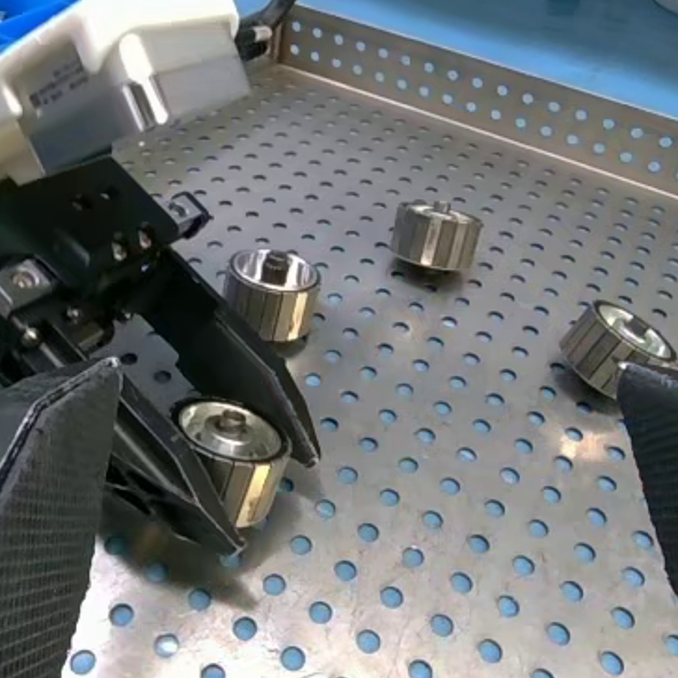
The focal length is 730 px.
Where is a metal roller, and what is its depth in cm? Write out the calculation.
Position in the image: (611, 336)
Opposite edges: (586, 380), (645, 321)
Apparent size = √((645 − 586)² + (380 − 321)²) = 83 px
Actual size ≈ 3.1 cm
Depth = focal length × actual size ÷ apparent size = 730 × 3.1 ÷ 83 = 27.3 cm
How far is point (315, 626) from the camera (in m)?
0.19
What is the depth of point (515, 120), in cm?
41.3
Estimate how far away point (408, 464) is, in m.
0.24
